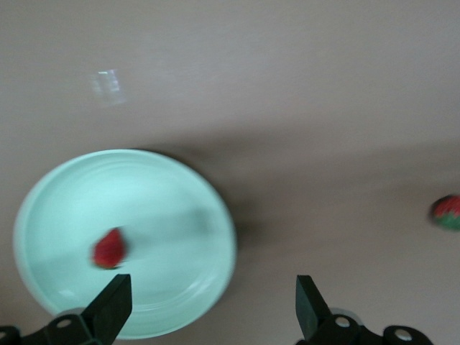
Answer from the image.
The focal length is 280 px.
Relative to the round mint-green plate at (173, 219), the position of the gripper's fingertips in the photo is lower.
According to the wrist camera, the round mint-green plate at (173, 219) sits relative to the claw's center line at 0.008m up.
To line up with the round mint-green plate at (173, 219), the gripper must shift left.
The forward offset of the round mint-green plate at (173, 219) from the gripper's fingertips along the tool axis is 0.118m.
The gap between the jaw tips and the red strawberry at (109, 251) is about 0.143m.
